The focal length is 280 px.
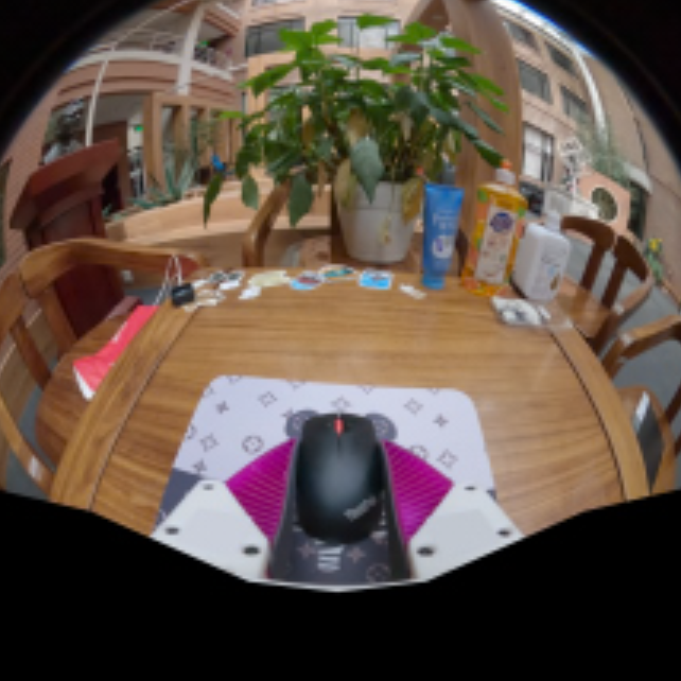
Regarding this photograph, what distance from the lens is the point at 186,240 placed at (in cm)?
138.5

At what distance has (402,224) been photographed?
765mm

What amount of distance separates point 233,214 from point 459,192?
6.081 feet

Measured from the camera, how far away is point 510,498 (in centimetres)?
16.2

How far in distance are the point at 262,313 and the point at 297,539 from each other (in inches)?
10.89

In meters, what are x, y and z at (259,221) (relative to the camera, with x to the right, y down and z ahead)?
(-0.237, -0.350, 0.741)

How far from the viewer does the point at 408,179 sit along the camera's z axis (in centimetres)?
71.0

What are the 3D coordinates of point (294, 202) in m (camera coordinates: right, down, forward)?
(-0.124, -0.375, 0.682)

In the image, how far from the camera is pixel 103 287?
1.081 meters

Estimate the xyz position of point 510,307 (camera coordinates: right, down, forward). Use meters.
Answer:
(0.257, -0.050, 0.362)

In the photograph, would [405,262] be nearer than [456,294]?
No

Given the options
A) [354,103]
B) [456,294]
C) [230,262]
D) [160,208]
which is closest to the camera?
[456,294]

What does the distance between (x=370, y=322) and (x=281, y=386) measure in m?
0.142

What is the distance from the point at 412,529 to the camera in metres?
0.078

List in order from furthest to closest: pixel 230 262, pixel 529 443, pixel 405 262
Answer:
pixel 230 262 → pixel 405 262 → pixel 529 443

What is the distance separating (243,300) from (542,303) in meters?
0.490

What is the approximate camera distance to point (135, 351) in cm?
28.8

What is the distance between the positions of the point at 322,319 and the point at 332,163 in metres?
0.593

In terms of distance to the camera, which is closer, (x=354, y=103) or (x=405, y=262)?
(x=354, y=103)

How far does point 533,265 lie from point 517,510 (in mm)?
382

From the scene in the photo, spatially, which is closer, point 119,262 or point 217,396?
point 217,396

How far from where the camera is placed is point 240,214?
69.58 inches

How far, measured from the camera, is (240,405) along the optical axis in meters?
0.237
